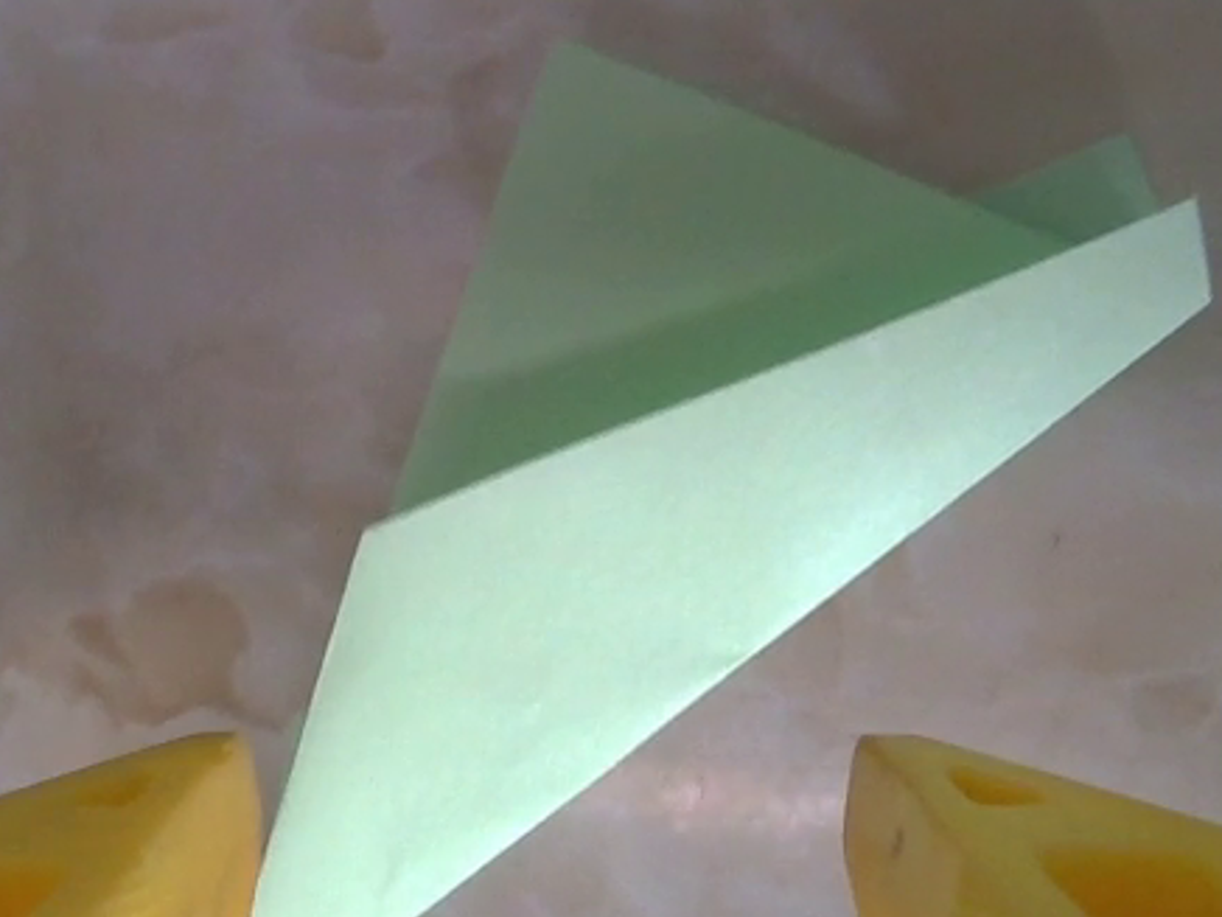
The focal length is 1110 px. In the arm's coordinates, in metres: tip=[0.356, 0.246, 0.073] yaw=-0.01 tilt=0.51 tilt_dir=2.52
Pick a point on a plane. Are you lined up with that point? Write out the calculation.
Plane: at (660, 531)
Where the gripper would land: (719, 588)
Offset right in the picture ≈ -0.007 m
Offset up in the picture ≈ 0.008 m
Picture right, in the arm's axes = (cos(yaw), sin(yaw)) = (cos(-0.01), sin(-0.01)) = (1.000, -0.010)
Picture up, in the arm's axes = (-sin(yaw), cos(yaw)) = (0.010, 1.000)
Move = offset right × picture right + offset up × picture up = -0.007 × (1.000, -0.010) + 0.008 × (0.010, 1.000) = (-0.007, 0.008) m
Target = tip + move = (0.356, 0.246) + (-0.007, 0.008) = (0.349, 0.254) m
Length of the move = √((-0.007)² + 0.008²) = 0.011 m
Lined up (within 0.02 m)? 0.011 < 0.02, so yes
